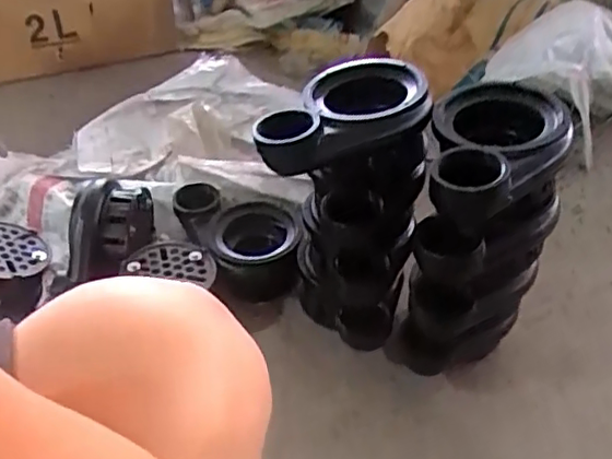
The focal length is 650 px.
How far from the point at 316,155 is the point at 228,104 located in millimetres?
548

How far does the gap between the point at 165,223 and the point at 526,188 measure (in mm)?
617

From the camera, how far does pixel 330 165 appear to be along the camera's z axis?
0.722 meters

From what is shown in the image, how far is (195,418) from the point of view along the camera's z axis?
0.896 feet

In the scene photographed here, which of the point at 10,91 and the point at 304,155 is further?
the point at 10,91

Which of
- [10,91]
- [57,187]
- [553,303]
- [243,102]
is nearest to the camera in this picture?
[553,303]

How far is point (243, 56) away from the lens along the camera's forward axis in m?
1.504

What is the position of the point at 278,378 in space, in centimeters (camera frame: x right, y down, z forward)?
(-3.7, 19.7, 85.3)

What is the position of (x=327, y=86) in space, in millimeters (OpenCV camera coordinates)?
(25, -168, 759)

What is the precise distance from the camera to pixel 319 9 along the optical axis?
1.579 m

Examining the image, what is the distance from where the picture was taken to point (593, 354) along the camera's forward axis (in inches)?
35.29

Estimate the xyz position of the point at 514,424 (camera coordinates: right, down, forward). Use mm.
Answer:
(259, 242, 801)

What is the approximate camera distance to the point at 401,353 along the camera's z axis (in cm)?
81.2

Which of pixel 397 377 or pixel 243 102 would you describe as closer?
pixel 397 377

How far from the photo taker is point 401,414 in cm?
82.2

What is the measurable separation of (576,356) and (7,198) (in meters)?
0.940

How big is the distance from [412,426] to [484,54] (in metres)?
0.788

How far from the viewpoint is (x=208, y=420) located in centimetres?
27.8

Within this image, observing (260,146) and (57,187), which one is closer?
(260,146)

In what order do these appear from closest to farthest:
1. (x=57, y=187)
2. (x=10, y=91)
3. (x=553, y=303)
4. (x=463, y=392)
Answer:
(x=463, y=392), (x=553, y=303), (x=57, y=187), (x=10, y=91)

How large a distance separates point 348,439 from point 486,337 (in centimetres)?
21.8

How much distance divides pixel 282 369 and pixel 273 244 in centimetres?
20.1

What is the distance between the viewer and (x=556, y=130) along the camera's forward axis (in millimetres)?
666
